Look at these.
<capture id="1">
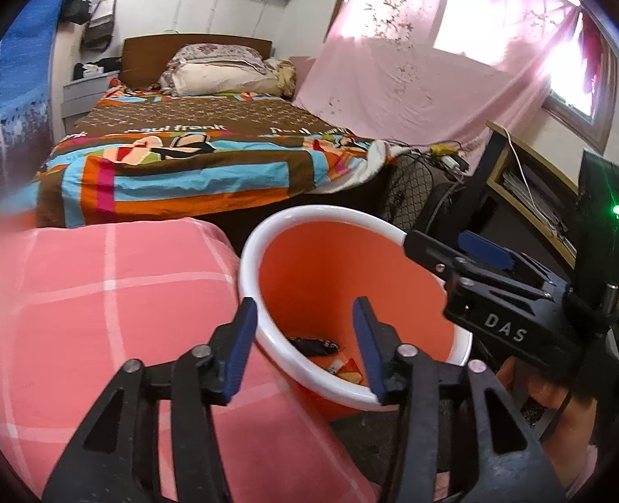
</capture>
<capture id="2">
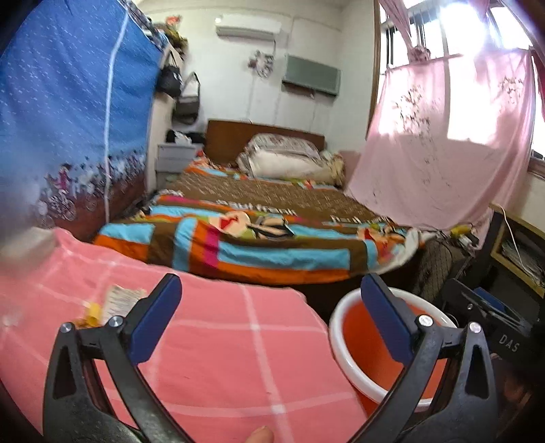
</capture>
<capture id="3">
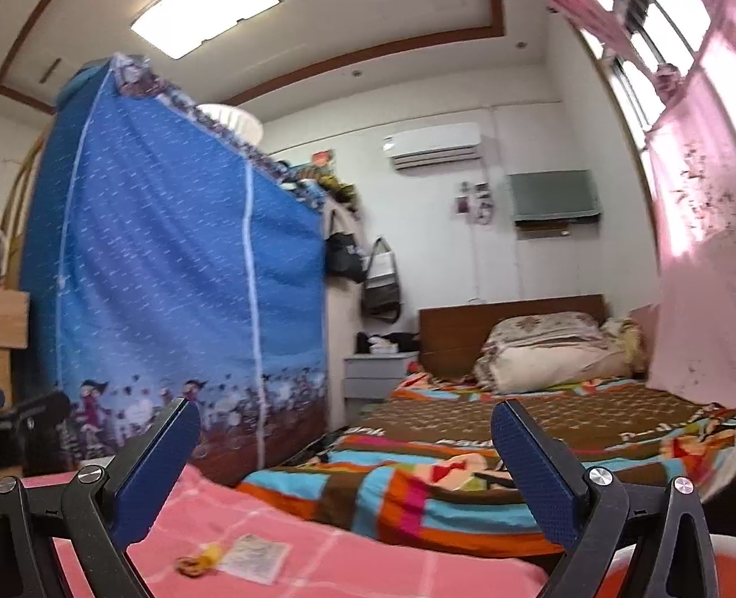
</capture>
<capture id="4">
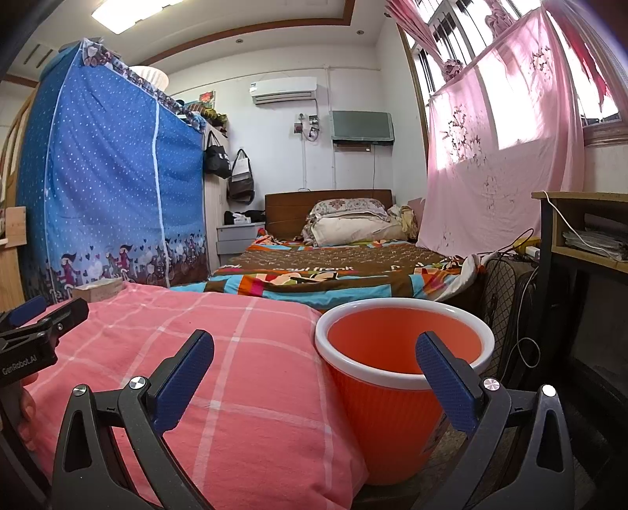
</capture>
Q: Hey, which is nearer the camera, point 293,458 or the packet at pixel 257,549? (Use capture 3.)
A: The packet at pixel 257,549
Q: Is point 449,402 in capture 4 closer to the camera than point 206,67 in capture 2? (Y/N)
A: Y
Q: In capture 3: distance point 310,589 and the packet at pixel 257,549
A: Around 7.1cm
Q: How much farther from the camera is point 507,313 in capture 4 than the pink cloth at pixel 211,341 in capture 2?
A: 36.3cm
